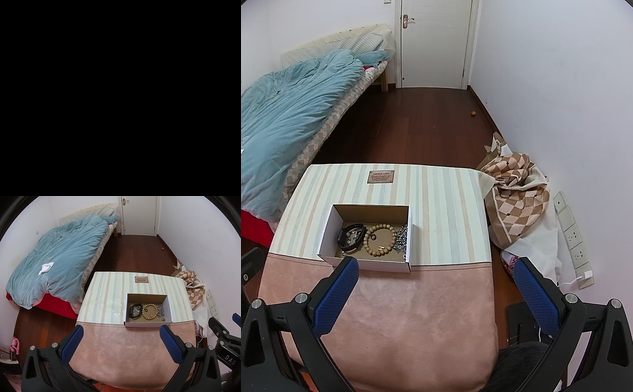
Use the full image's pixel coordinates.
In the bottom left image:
Q1. The blue duvet at (60, 256) is less than 30cm from camera, true? Reply YES or NO.
A1. NO

Q2. Can you tell me whether the small white cardboard box at (148, 324) or the brown label at (141, 279) is closer to the camera?
A2. the small white cardboard box

Q3. If I'm looking through this camera, how far away is the surface at (107, 303)?
A3. approximately 43.4cm

Q4. Range to the surface at (89, 357)?
A4. approximately 30.1cm

Q5. What is the depth value of the surface at (88, 223)?
A5. approximately 108.3cm

